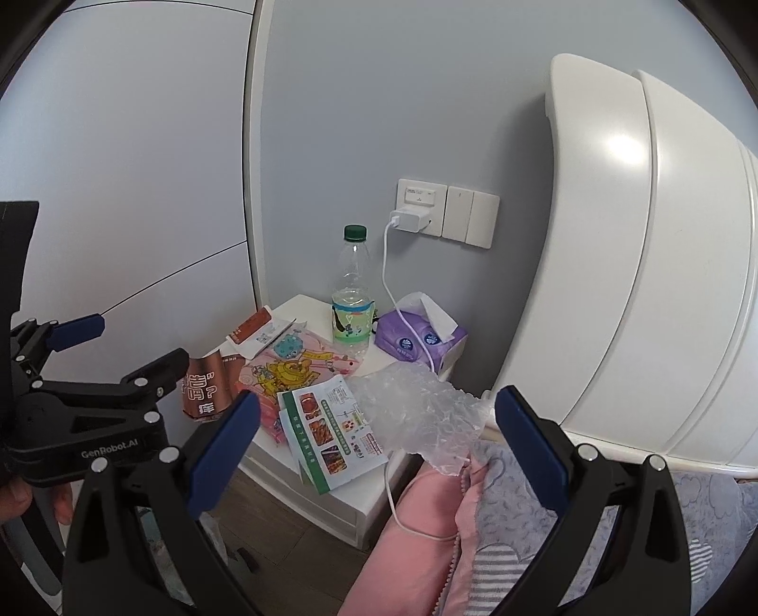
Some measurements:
In the wrist camera's frame, what's the left/right, up/down and forward/back translation from the plastic bottle seen at column 351, row 300 to the purple tissue box seen at column 393, row 339? [cm] A rough figure will do. Count right and up and forward as positive. Answer in JSON.

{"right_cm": 6, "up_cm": -6, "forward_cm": 5}

Would a finger opening of 4 centimeters be wide enough for the plastic bottle? Answer in JSON.

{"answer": false}

